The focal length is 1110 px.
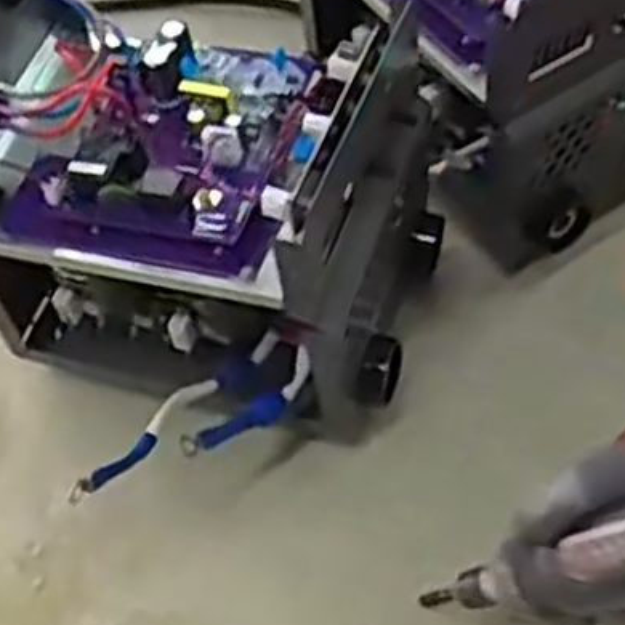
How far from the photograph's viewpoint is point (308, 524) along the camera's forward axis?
0.58 meters

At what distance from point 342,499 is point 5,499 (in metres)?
0.19

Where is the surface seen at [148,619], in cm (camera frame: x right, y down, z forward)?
(-8.4, 15.7, 57.4)

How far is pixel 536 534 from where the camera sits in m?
0.45

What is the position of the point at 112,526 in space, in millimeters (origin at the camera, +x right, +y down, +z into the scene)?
(-107, 115, 601)

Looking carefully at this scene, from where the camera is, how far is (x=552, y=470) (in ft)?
1.90

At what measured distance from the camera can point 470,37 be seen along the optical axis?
570 mm

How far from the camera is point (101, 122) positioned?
541 mm

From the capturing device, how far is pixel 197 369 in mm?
603

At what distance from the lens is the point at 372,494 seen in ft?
1.92

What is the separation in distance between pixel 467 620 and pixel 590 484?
5.48 inches

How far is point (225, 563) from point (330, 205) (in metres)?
0.21

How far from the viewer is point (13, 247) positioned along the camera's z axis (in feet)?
1.76

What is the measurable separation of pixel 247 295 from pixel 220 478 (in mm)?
146

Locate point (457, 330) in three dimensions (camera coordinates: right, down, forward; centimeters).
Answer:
(8.2, 1.0, 62.5)

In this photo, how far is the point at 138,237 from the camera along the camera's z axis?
51.8 centimetres

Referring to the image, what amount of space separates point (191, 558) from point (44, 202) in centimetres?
20.3
